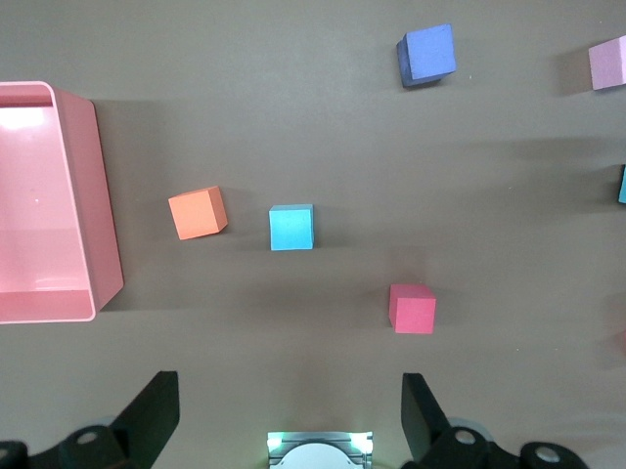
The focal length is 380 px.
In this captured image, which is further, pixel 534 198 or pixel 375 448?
pixel 375 448

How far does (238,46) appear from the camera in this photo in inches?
21.32

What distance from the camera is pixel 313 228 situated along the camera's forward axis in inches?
23.92

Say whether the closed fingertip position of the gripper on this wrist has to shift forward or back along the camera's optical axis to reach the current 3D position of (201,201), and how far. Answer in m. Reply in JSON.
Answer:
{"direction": "forward", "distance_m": 0.371}

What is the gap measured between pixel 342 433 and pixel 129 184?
57.7 centimetres

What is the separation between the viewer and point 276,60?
1.790 ft

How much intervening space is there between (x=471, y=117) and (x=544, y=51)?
13.2 cm

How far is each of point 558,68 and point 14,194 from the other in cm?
84.8

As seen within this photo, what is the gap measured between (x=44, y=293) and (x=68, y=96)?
1.098ft

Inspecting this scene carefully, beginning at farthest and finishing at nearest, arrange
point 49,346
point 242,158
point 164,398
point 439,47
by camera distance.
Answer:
point 49,346 → point 242,158 → point 439,47 → point 164,398

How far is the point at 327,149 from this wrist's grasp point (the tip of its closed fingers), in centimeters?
45.9

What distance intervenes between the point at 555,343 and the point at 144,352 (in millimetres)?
721

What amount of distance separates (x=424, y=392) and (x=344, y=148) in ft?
1.588

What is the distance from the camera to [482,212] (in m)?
0.599

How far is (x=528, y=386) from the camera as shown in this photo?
0.678 m

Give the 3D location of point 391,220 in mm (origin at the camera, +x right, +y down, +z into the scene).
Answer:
(120, -29, 603)

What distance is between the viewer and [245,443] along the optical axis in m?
0.713

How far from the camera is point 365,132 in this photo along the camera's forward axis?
1.871 ft

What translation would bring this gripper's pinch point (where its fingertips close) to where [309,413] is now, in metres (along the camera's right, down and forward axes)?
(-0.002, 0.260, 0.531)

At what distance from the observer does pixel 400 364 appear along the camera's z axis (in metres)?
0.668

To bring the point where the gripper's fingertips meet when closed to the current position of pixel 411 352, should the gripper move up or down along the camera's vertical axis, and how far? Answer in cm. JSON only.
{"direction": "down", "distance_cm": 13.7}

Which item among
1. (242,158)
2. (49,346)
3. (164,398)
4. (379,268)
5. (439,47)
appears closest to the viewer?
(164,398)

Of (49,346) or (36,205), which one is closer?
(36,205)

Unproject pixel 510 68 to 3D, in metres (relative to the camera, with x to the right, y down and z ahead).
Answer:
(0.282, -0.247, 0.546)

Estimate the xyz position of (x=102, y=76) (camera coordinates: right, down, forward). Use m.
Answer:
(-0.315, -0.239, 0.553)

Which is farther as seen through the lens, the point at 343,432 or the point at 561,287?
the point at 343,432

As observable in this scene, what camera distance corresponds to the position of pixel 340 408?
0.692 m
